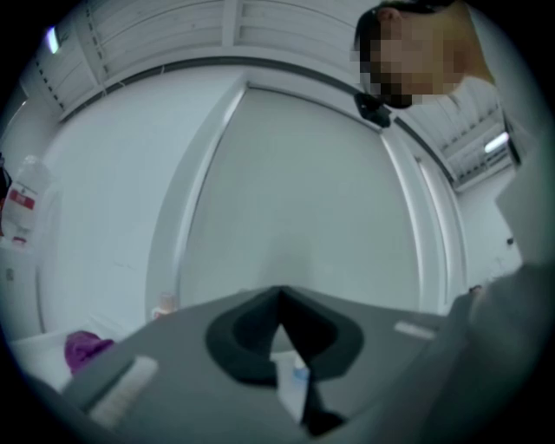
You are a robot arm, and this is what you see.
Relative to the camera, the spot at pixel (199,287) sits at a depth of 0.38 metres.
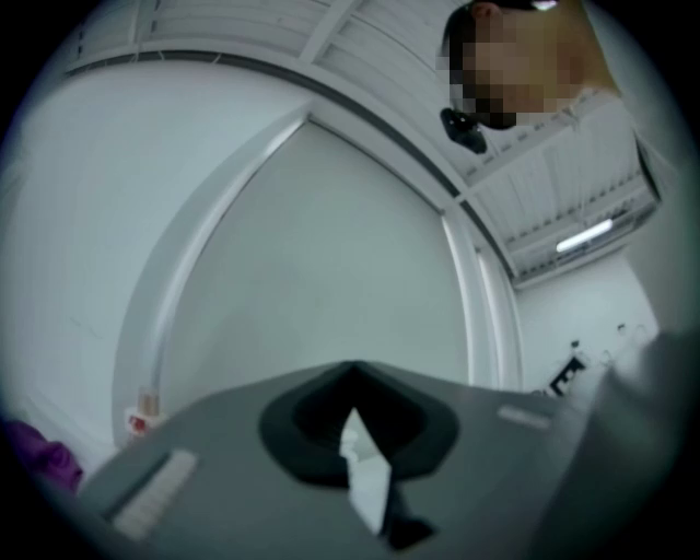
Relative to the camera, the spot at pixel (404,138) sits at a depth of 1.13 metres.
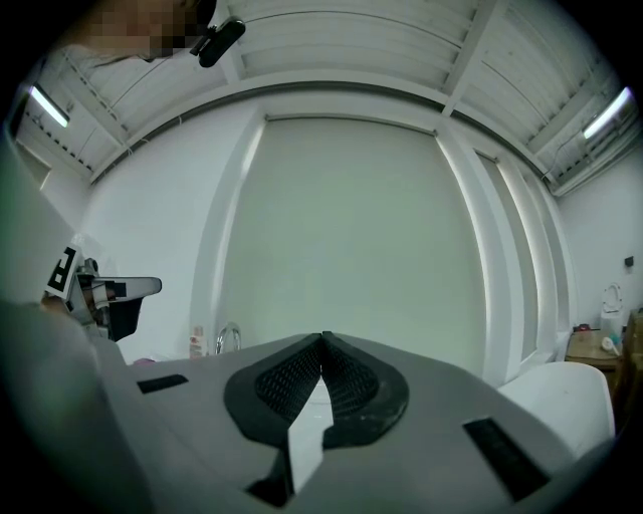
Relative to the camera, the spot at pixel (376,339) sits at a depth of 0.57 metres.
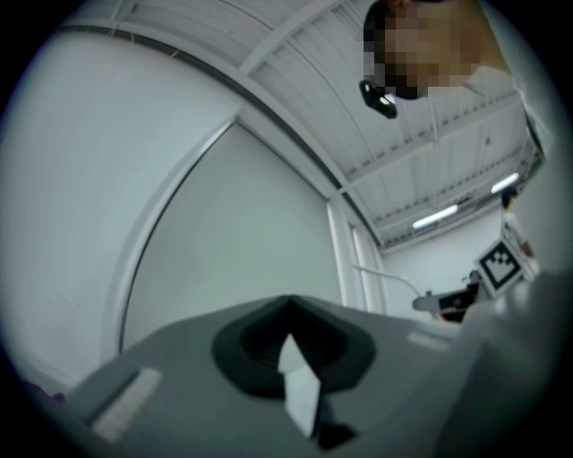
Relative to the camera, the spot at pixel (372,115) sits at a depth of 1.13 metres.
